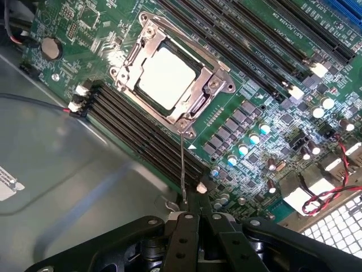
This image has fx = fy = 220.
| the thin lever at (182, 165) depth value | 22.3 cm |
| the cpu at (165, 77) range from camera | 19.5 cm |
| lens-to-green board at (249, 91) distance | 18.9 cm |
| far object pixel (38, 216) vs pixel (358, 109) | Pixel (358, 109) |
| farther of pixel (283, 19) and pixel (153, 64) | Pixel (153, 64) |
